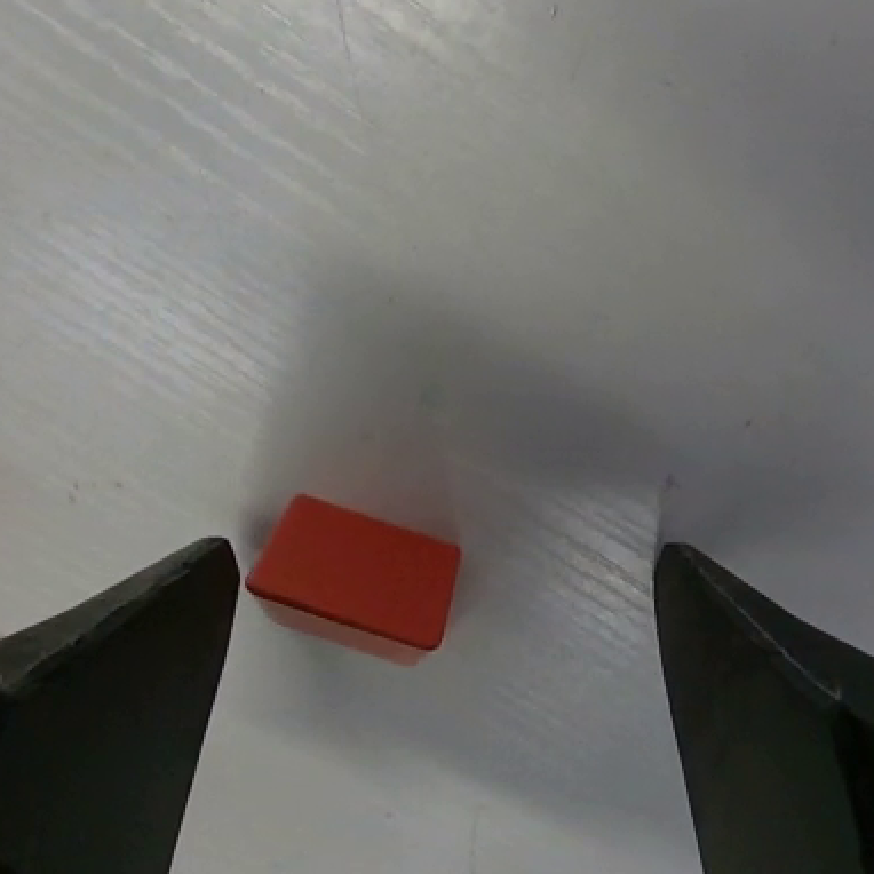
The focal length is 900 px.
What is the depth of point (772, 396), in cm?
13.3
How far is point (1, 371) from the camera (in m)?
0.14
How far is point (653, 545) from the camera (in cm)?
14.7
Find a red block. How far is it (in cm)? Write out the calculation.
Pixel: (346, 577)
Endpoints: (267, 550), (447, 611)
Size in pixels = √((447 − 267)² + (611 − 550)²) = 190 px
True size ≈ 3.0 cm
Depth = focal length × true size ÷ size in pixels = 900 × 3.0 ÷ 190 = 14.2 cm
